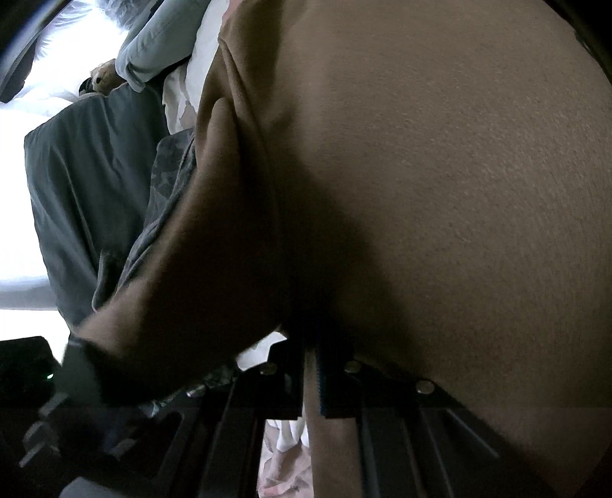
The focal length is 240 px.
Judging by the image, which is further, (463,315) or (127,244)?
(127,244)

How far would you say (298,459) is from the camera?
13.7 cm

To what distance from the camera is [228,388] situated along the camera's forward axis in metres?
0.070

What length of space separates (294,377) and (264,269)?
0.057 meters

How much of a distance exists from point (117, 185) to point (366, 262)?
1.282 feet

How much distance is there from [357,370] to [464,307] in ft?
0.143

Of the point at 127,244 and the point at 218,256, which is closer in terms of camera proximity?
the point at 218,256

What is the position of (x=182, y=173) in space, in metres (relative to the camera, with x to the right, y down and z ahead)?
(-0.108, -0.073, 0.172)

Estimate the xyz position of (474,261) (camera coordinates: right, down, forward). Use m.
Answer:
(0.053, 0.001, 0.062)

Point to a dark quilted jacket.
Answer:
[84, 172]

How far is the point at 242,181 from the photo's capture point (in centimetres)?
11.2

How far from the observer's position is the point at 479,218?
60mm

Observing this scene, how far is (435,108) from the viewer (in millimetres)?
64

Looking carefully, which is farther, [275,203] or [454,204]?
[275,203]

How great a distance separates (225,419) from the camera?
0.052 m

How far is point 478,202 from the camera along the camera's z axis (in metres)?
0.059

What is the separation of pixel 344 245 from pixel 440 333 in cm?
5.1

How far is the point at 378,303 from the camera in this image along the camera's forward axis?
8.8 cm
